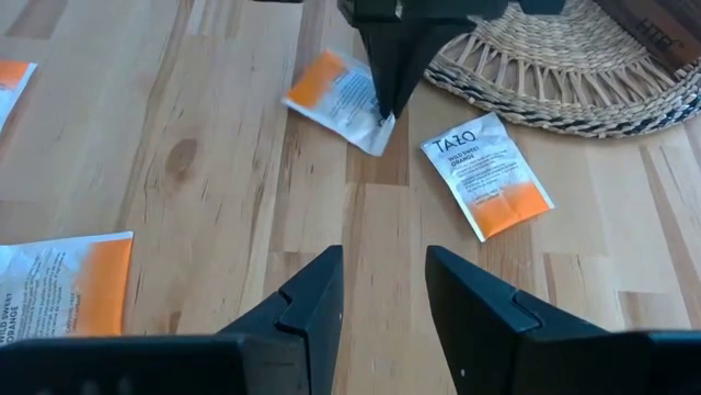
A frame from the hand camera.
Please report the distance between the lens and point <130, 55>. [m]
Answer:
Around 0.261 m
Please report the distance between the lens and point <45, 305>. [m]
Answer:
Around 0.192 m
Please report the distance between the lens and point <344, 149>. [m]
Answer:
Around 0.246 m
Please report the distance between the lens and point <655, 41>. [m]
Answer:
Around 0.293 m
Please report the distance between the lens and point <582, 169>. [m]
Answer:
Around 0.255 m
